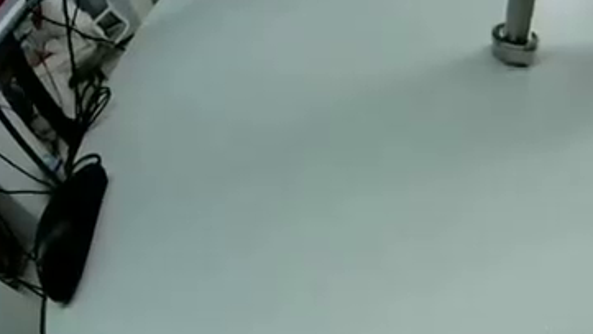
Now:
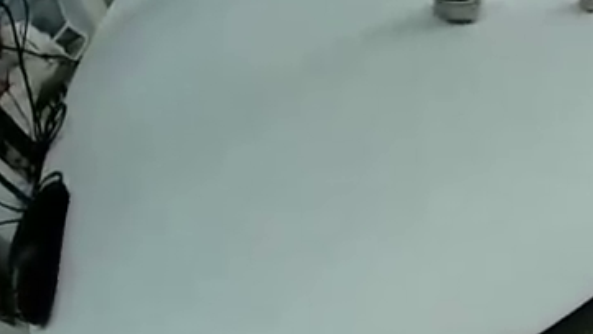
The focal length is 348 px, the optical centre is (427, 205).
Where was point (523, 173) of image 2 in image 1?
[563, 218]
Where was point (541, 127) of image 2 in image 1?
[582, 175]
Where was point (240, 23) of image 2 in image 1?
[296, 38]
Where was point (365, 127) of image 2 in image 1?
[418, 159]
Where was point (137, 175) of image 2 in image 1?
[181, 174]
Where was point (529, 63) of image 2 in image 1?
[575, 111]
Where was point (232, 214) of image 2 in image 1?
[281, 227]
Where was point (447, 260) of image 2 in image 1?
[488, 294]
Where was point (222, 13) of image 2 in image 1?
[277, 26]
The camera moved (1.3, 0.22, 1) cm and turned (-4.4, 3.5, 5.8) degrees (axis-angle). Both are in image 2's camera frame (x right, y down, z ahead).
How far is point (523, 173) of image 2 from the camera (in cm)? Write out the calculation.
In image 1: (563, 218)
Lens distortion: too large to triangulate
Depth by eye ≈ 16.3 cm
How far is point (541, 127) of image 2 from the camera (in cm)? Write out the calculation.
In image 1: (582, 175)
Lens distortion: too large to triangulate
Depth by eye ≈ 17.5 cm
